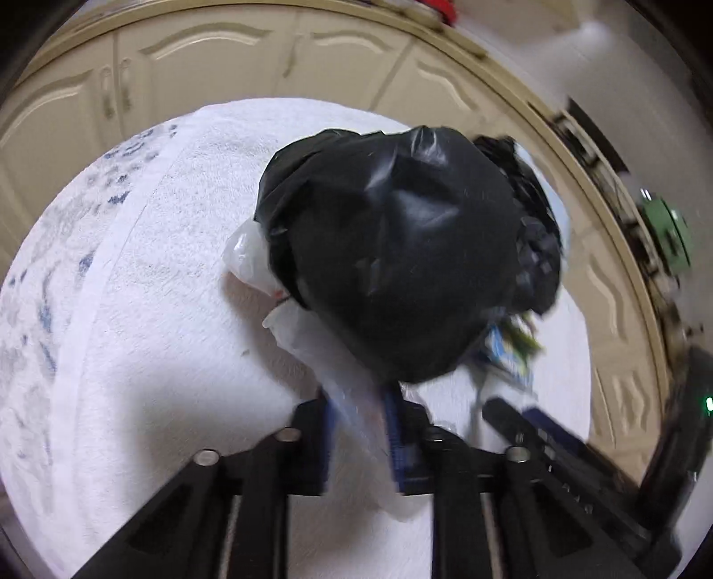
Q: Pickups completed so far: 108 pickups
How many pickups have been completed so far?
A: 108 pickups
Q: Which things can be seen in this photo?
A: Plastic bags, white cloth, cabinets, gripper
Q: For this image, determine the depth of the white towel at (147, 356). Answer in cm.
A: Depth: 13.6 cm.
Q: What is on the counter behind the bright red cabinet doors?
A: The cabinet doors are cream, not red.
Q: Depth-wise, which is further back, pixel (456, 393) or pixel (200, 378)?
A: Probably pixel (456, 393).
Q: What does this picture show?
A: A black gripper is at a bunched-up black plastic bag and some pale plastic over a white cloth, with cream cabinets behind.
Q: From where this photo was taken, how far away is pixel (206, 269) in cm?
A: That's 16.7 cm.
